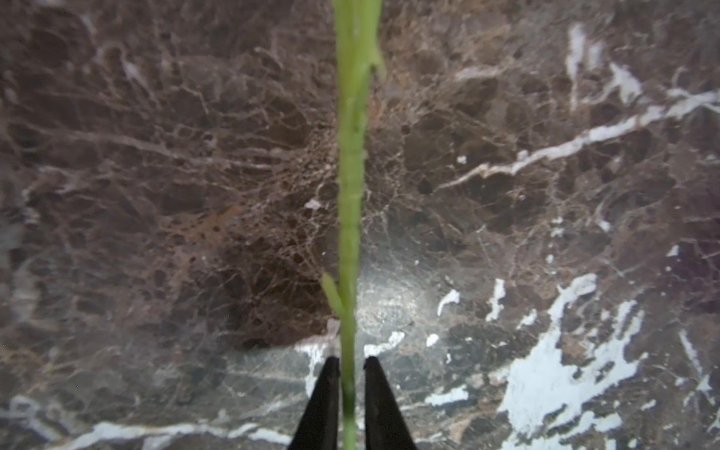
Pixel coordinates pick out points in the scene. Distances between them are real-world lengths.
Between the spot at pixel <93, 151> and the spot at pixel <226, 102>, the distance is 1.5 in.
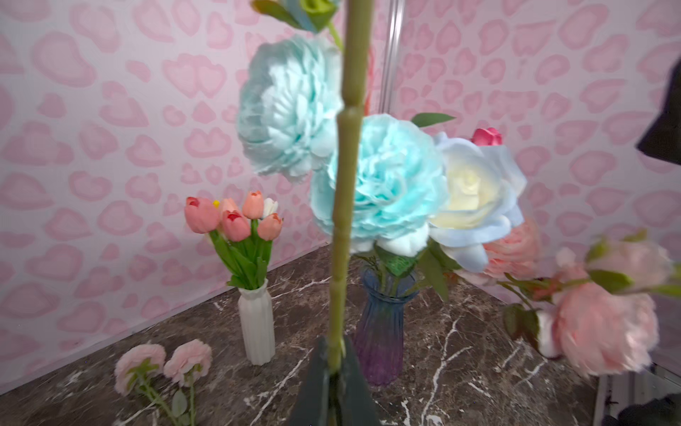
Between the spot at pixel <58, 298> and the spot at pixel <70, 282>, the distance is 1.4 in.
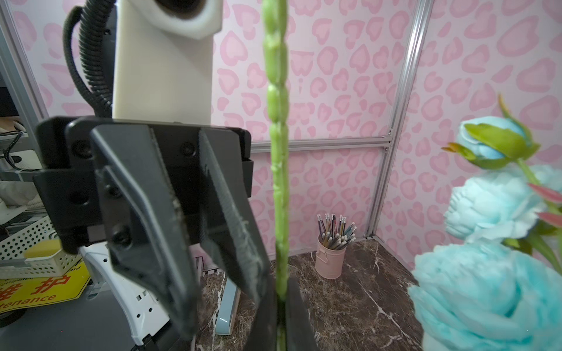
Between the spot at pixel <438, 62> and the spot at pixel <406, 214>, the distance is 18.9 in.
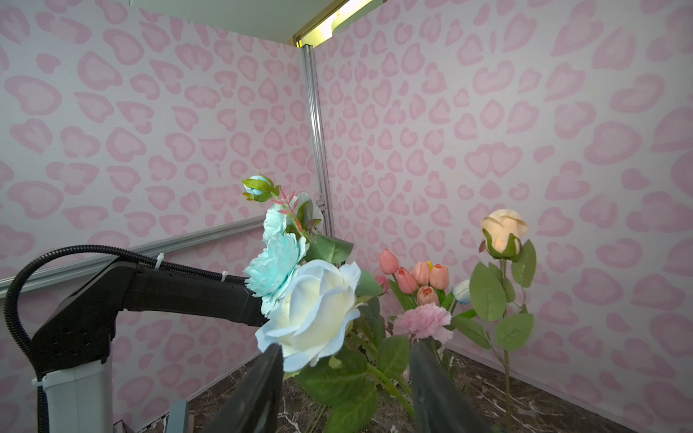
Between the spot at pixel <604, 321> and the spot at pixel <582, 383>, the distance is 6.0 in.
